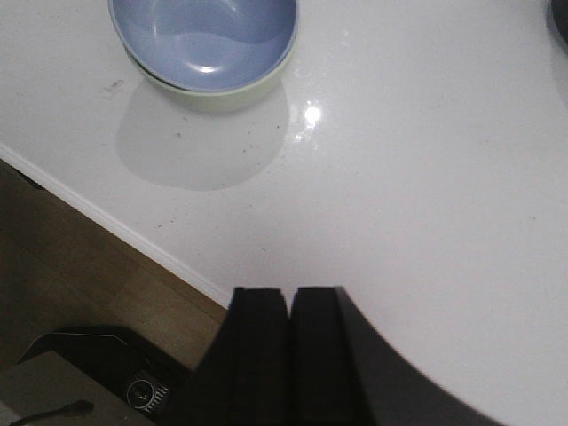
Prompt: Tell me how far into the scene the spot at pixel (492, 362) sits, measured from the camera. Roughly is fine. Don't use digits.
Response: thirty centimetres

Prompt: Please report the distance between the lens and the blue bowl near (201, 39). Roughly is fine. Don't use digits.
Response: thirty-eight centimetres

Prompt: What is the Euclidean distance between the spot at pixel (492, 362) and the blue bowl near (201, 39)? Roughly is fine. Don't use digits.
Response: thirty-four centimetres

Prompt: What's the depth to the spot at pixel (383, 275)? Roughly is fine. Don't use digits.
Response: thirty-two centimetres

